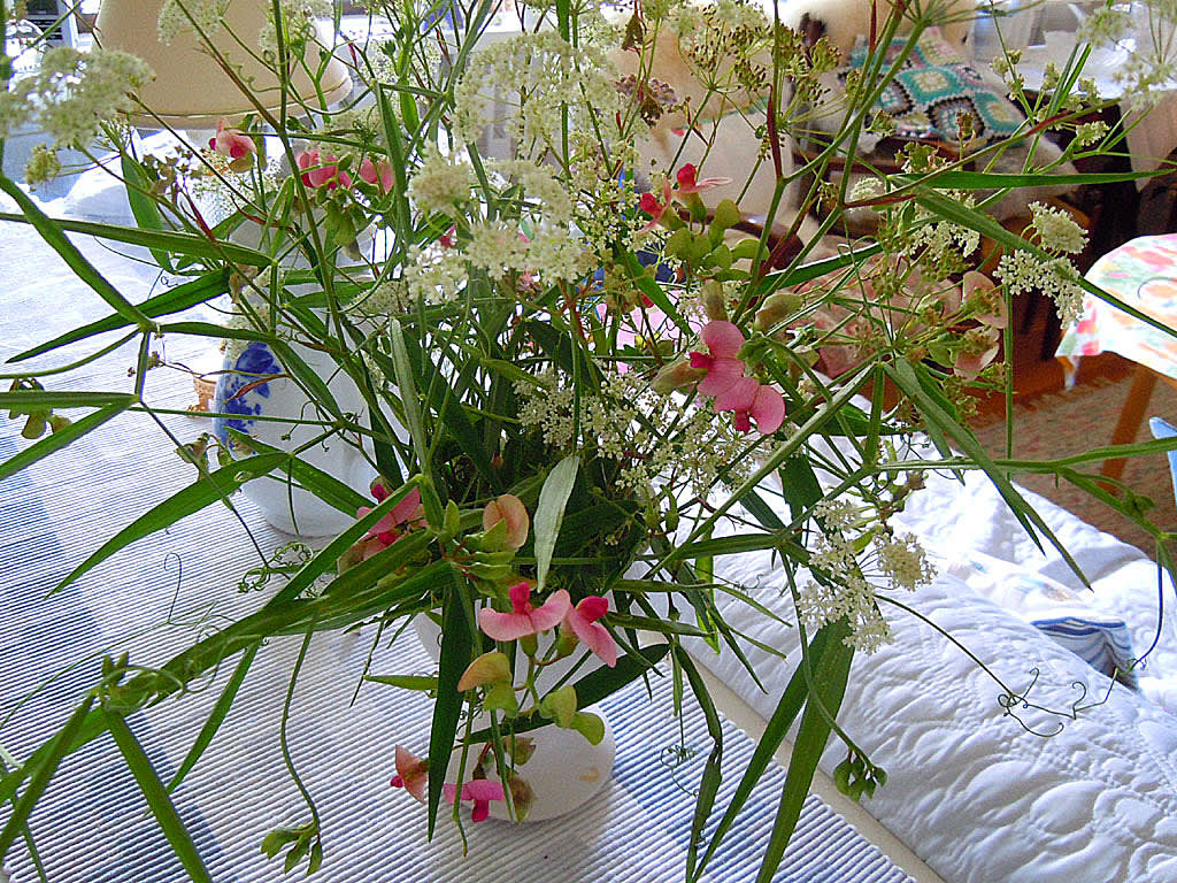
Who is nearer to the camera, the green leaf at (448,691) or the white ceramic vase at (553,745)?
The green leaf.
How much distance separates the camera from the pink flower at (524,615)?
22.2 inches.
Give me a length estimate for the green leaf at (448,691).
3.8 inches.
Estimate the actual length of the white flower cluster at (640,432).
3.7 inches.
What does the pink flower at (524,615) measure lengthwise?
1.3 inches.
